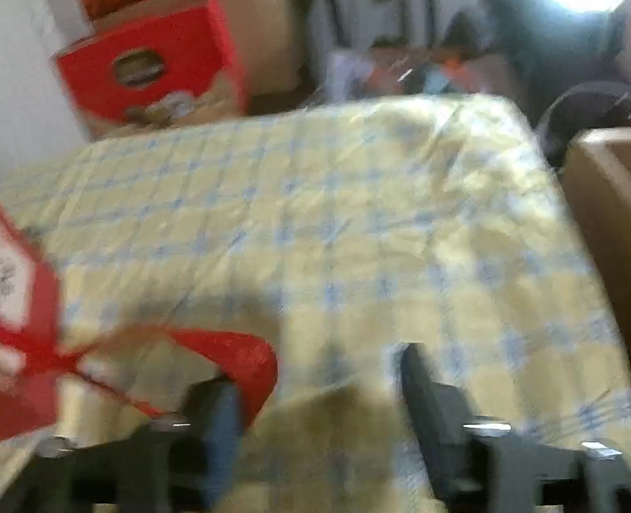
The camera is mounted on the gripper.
In this image, the depth of the spot at column 405, row 158 is roughly 27.2 centimetres.
In camera coordinates, the spot at column 180, row 19 has a depth of 53.1 centimetres.
Relative to the camera, the spot at column 512, row 140 sits at a depth of 26.5 centimetres.
From the camera's viewpoint, the farther of the spot at column 223, row 243 and the spot at column 498, row 305 is the spot at column 223, row 243.
Between the spot at column 30, row 328 and the spot at column 210, row 202, the lens is nearest to the spot at column 30, row 328.
distance from the spot at column 405, row 158 to the spot at column 30, row 328 is roughly 28.0 centimetres
Measured in 3D, the distance from the spot at column 180, row 19 to the spot at column 210, row 202 is 44.6 centimetres.
